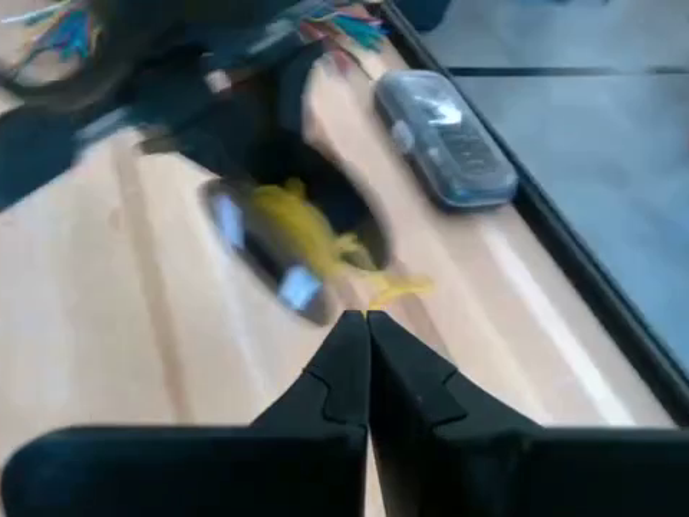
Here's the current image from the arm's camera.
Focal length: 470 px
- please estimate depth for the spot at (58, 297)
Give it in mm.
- Close to 255mm.
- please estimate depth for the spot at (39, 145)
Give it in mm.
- Close to 123mm.
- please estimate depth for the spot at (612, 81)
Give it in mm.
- Close to 2606mm.
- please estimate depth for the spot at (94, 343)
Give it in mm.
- Close to 247mm.
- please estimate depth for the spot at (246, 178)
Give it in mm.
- Close to 176mm.
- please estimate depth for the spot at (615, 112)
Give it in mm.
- Close to 2410mm.
